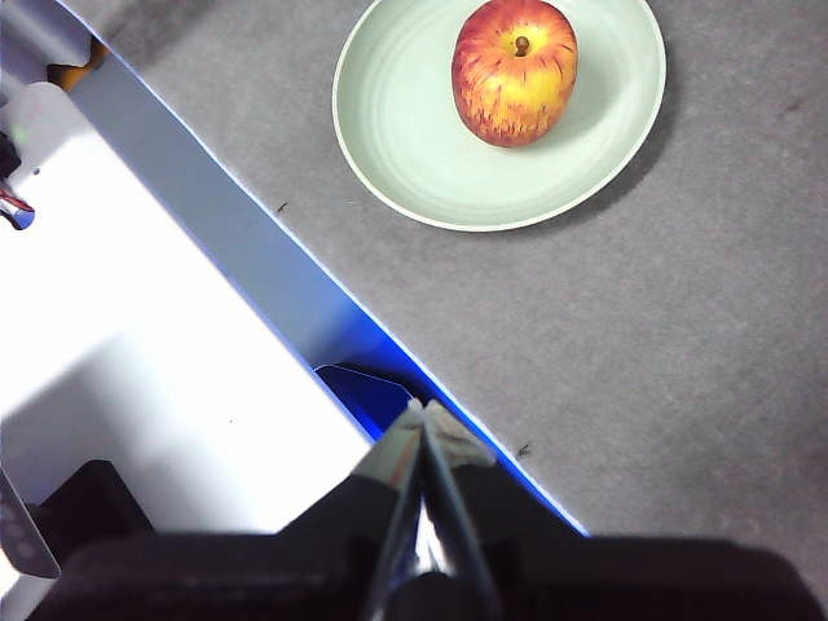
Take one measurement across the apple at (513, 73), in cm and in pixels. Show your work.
Actual span ≈ 6.6 cm
Opposite edges: (452, 73), (576, 73)
Span in the image = 576 - 452 = 124 px
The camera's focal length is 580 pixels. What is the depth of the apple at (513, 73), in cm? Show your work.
Distance = focal length * actual span / span in the image = 580 * 6.6 / 124 = 30.9 cm
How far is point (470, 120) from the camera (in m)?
0.33
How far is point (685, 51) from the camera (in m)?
0.36
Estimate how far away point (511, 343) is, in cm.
33.3
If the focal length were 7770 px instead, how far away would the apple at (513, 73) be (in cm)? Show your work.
Distance = focal length * actual span / span in the image = 7770 * 6.6 / 124 = 413.6 cm
